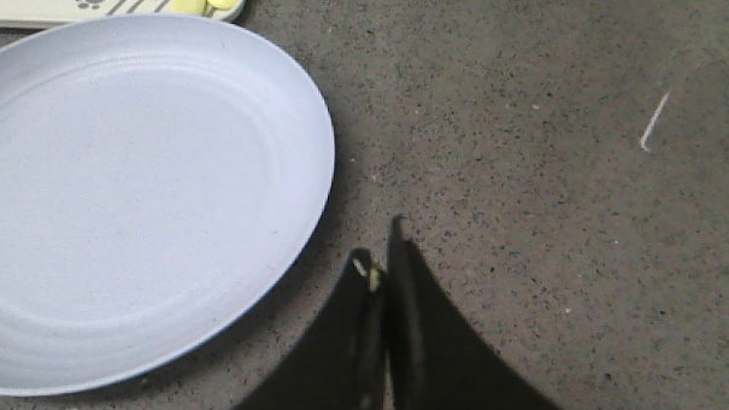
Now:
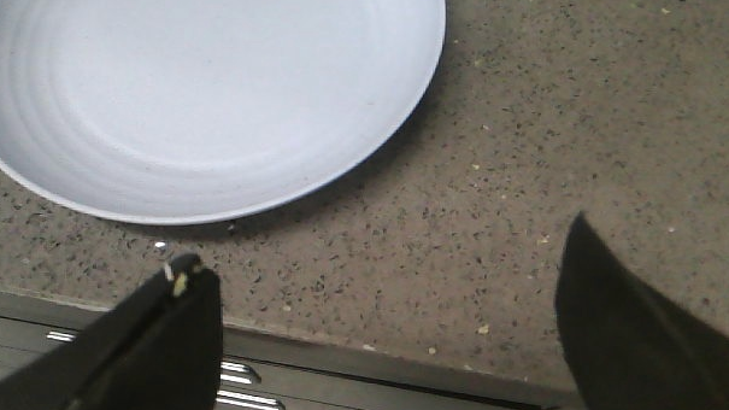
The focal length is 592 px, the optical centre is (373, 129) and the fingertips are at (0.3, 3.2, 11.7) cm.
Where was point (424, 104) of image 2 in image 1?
[327, 224]
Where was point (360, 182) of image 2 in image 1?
[272, 312]
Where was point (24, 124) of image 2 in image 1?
out of view
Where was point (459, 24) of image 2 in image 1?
[354, 144]
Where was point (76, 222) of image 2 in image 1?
out of view
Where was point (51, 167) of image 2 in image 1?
out of view
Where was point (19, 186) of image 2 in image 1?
out of view
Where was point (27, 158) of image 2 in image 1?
out of view
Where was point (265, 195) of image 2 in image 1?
[175, 343]
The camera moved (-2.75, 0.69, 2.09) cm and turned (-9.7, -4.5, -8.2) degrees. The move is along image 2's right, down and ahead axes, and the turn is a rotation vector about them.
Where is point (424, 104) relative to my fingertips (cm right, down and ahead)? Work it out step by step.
In image 1: (327, 224)
Lens distortion: small
Corrected for the turn = (327, 224) rotated by (9.7, 4.5, 8.2) degrees = (368, 119)
Parallax in x = 368 - 424 = -56 px
Pixels from centre = 368 - 373 = -5 px
Depth = (focal length · move right - pixels from centre · move ahead) / parallax = (592 · (-2.75) - (-5) · 2.09) / (-56) = (-1628 - (-10.45)) / (-56) = -1617.55 / (-56) = 28.9 cm
Right of the camera = (x - centre x) · depth / focal length = (424 - 373) · 28.9 / 592 = 2.5 cm
Down from the camera = (y - centre y) · depth / focal length = (104 - 129) · 28.9 / 592 = -1.2 cm
From the fingertips = (right, down, depth) - fingertips = (2.5, -1.2, 28.9) - (0.3, 3.2, 11.7) = (2.2, -4.4, 17.2) cm
Between the fingers? no
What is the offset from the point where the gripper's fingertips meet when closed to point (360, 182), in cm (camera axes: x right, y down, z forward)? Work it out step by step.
In image 1: (272, 312)
Lens distortion: small
Corrected for the turn = (272, 312) rotated by (9.7, 4.5, 8.2) degrees = (305, 193)
Parallax in x = 305 - 360 = -55 px
Pixels from centre = 305 - 373 = -68 px
Depth = (focal length · move right - pixels from centre · move ahead) / parallax = (592 · (-2.75) - (-68) · 2.09) / (-55) = (-1628 - (-142.12)) / (-55) = -1485.88 / (-55) = 27.0 cm
Right of the camera = (x - centre x) · depth / focal length = (360 - 373) · 27.0 / 592 = -0.6 cm
Down from the camera = (y - centre y) · depth / focal length = (182 - 129) · 27.0 / 592 = 2.4 cm
From the fingertips = (right, down, depth) - fingertips = (-0.6, 2.4, 27.0) - (0.3, 3.2, 11.7) = (-0.9, -0.8, 15.3) cm
Between the fingers? no
